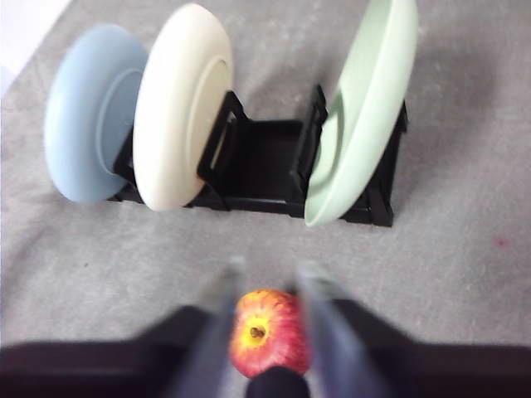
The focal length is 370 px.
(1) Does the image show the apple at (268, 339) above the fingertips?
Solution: no
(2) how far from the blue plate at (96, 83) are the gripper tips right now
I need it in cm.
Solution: roughly 31.0 cm
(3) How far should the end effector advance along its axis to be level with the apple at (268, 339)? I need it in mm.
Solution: roughly 102 mm
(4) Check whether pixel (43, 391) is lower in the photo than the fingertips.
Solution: yes
